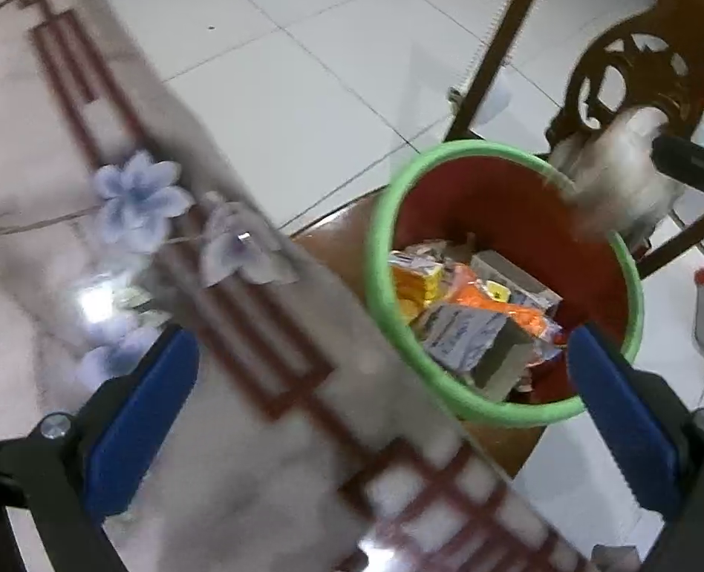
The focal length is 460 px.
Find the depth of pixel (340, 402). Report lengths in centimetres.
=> 21.6 centimetres
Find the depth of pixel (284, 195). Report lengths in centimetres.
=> 109.1 centimetres
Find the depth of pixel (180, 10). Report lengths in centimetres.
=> 127.0 centimetres
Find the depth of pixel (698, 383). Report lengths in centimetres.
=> 107.1 centimetres
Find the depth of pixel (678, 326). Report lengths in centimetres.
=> 113.2 centimetres
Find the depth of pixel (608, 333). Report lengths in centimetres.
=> 36.9 centimetres
